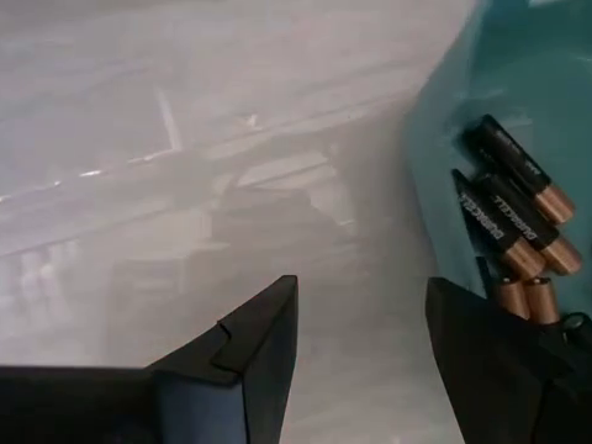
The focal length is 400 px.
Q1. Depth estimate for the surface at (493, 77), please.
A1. It's about 138 millimetres away.

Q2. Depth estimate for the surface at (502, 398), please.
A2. It's about 65 millimetres away.

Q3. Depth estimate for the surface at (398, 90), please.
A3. It's about 136 millimetres away.

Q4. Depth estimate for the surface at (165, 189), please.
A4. It's about 128 millimetres away.

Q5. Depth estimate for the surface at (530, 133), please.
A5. It's about 139 millimetres away.

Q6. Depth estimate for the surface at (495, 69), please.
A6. It's about 138 millimetres away.

